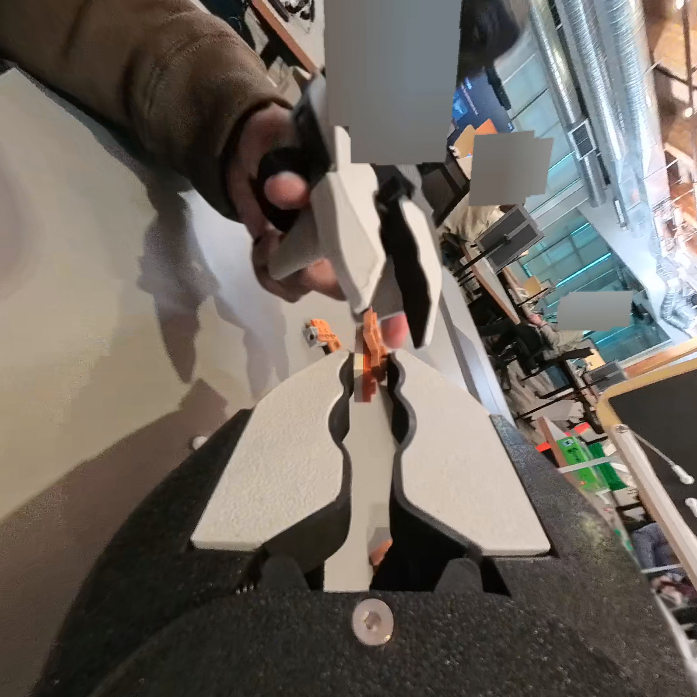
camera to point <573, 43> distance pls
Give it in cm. 455.7
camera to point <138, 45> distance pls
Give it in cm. 24.4
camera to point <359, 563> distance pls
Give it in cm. 22.1
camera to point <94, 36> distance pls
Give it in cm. 24.1
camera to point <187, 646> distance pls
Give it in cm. 4.6
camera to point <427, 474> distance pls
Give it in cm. 7.5
